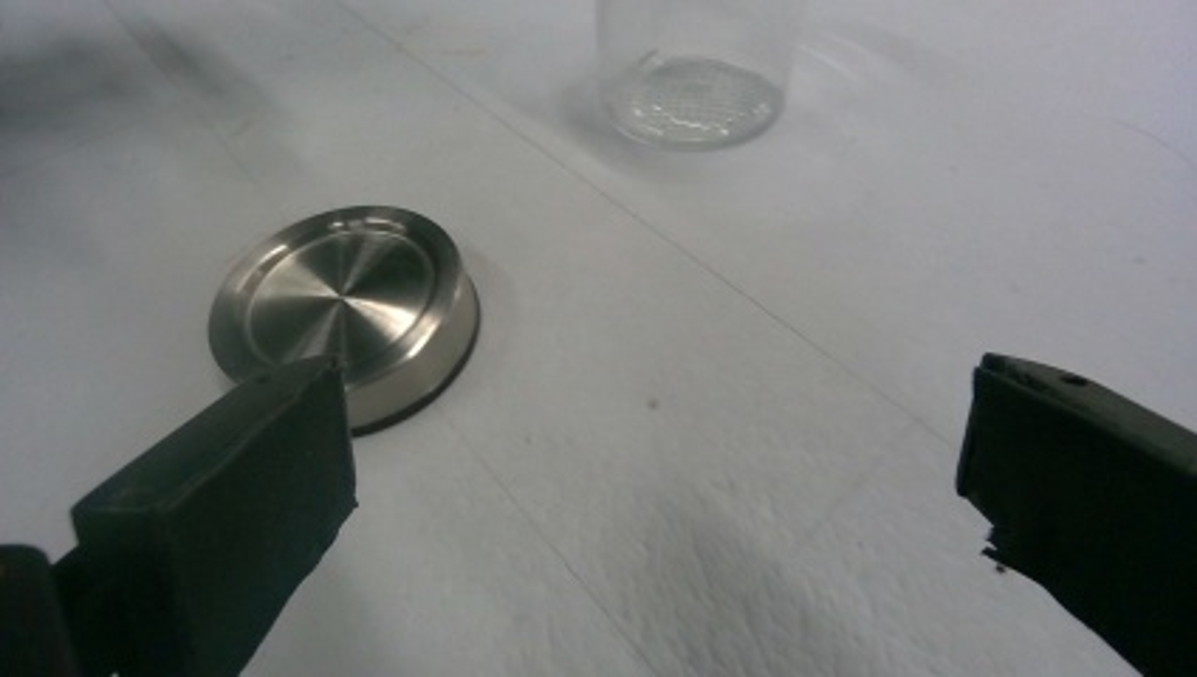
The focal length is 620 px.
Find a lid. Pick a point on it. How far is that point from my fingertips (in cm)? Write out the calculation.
Where the fingertips would meet: pixel (646, 373), depth: about 11.2 cm
Lid: pixel (345, 308), depth: about 17.1 cm
Ahead = object depth - fingertip depth = 17.1 - 11.2 = 5.9 cm
Right of the fingertips: about -7.9 cm
Down from the fingertips: about -1.5 cm
Distance = sqrt(ahead^2 + right^2 + down^2) = sqrt(5.9^2 + (-7.9)^2 + (-1.5)^2) = 10.0 cm
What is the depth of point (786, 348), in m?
0.178
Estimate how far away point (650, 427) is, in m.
0.165
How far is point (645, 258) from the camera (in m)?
0.201
